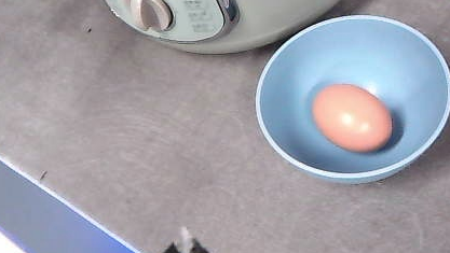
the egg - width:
6 centimetres
